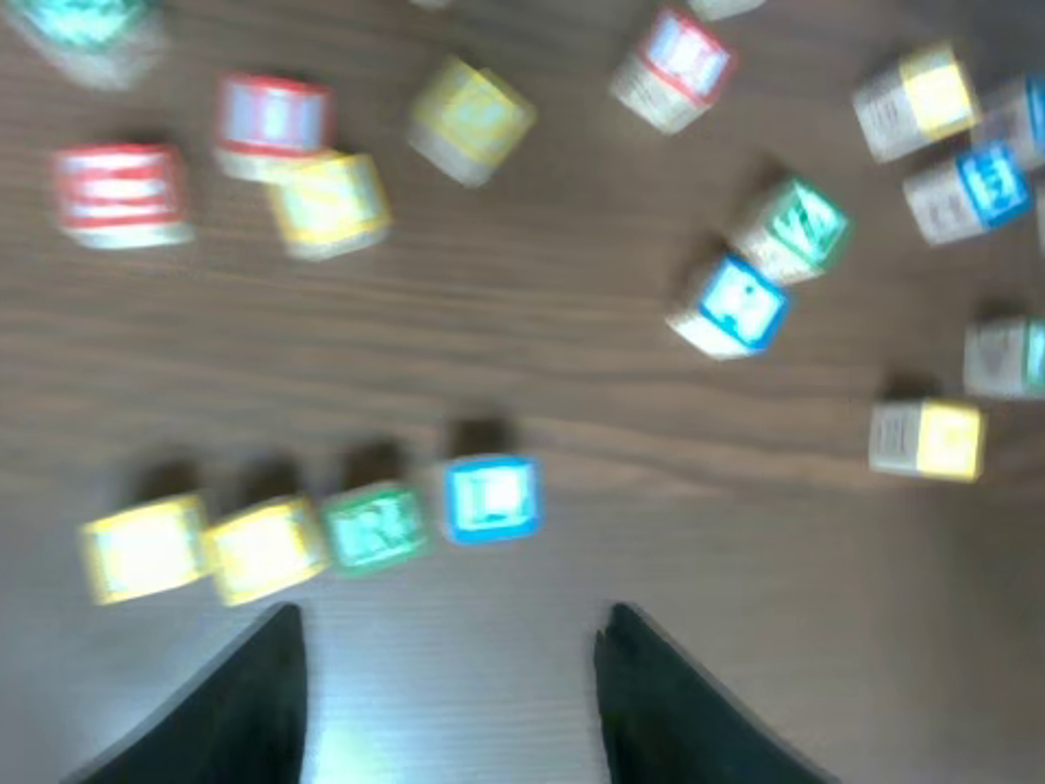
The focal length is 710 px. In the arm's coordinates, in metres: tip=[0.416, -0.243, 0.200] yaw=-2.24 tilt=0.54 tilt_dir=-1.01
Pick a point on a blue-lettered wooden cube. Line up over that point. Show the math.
Blue-lettered wooden cube: pixel (967, 197)
Where the gripper would land: (352, 503)
Gap right in the image ≈ 0.275 m
Gap up in the image ≈ 0.137 m
Image right, in the arm's axes = (cos(yaw), sin(yaw)) = (cos(-2.24), sin(-2.24)) = (-0.620, -0.784)
Image up, in the arm's axes = (-sin(yaw), cos(yaw)) = (0.784, -0.620)
Move = gap right × image right + gap up × image up = 0.275 × (-0.620, -0.784) + 0.137 × (0.784, -0.620) = (-0.063, -0.301) m
New position = tip + move = (0.416, -0.243) + (-0.063, -0.301) = (0.353, -0.544) m
Distance to move = √((-0.063)² + (-0.301)²) = 0.308 m
Lined up already (within 0.02 m)? 0.308 ≥ 0.02, so no
